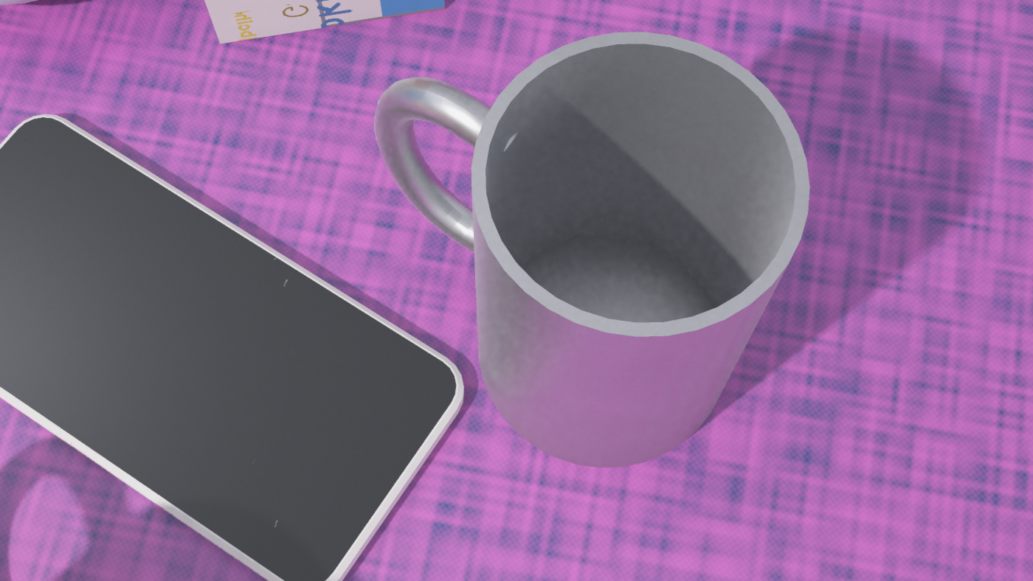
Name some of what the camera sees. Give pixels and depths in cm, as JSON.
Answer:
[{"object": "mug", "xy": [612, 231], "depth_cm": 39.0}]

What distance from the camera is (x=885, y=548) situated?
1.195 ft

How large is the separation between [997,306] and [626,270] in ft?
0.35

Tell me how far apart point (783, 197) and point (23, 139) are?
0.23m

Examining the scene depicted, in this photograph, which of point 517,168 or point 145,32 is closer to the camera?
point 517,168

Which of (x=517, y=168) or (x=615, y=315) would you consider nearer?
(x=517, y=168)

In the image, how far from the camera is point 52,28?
0.42 m

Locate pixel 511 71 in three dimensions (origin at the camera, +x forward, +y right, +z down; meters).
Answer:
(0.417, -0.001, -0.068)

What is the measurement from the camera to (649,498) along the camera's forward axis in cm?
36.9

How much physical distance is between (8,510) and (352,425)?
0.10 metres

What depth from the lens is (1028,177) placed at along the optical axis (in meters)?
0.41

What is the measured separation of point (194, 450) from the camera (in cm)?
36.3

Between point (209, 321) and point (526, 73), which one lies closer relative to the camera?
point (526, 73)

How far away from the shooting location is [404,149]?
1.125 ft

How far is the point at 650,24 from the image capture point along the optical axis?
0.42 meters

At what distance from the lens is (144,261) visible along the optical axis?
38.3cm

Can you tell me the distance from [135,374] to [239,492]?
4.5 cm

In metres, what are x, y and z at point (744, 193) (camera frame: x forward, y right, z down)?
(0.325, 0.055, -0.023)
